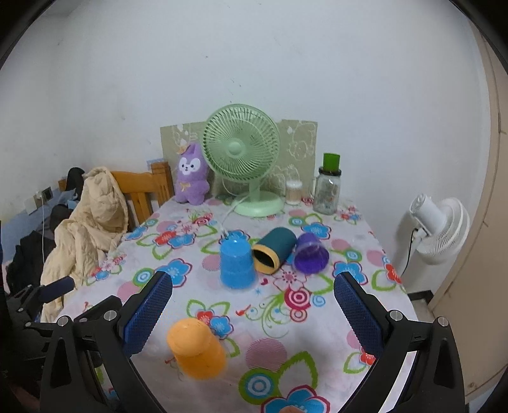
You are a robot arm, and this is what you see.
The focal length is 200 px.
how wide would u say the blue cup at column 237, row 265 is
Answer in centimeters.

5.7 centimeters.

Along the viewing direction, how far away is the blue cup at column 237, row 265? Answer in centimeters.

32.0 centimeters.

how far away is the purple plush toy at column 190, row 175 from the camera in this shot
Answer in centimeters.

64.6 centimeters.

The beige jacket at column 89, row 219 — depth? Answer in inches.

25.3 inches.

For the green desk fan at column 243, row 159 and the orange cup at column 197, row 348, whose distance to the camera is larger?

The green desk fan.

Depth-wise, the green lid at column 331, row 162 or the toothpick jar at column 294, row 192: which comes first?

The green lid.

